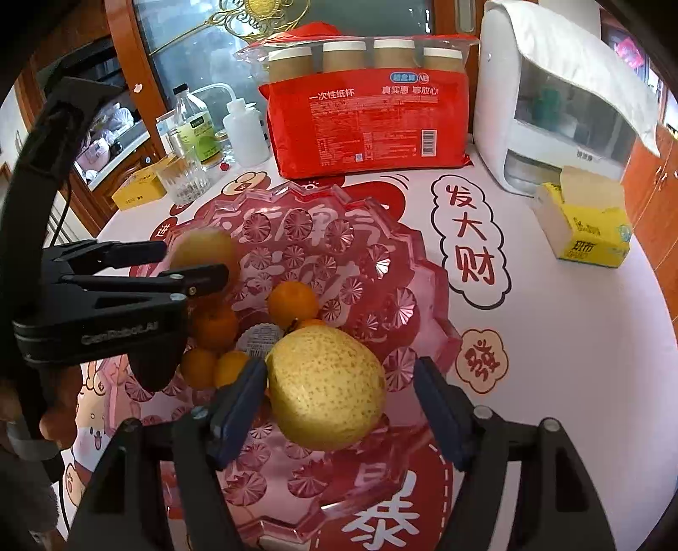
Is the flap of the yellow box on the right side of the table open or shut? The flap of the yellow box on the right is open.
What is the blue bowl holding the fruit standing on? The bowl is pink rather than blue, and it is standing on a table with a printed white and red covering.
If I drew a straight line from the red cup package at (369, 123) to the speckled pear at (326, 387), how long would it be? ~31.5 cm.
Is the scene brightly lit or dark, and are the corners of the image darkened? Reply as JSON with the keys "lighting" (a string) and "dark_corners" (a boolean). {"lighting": "bright", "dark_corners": true}
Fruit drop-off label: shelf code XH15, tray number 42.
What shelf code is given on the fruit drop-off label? The shelf code on the label is XH15.
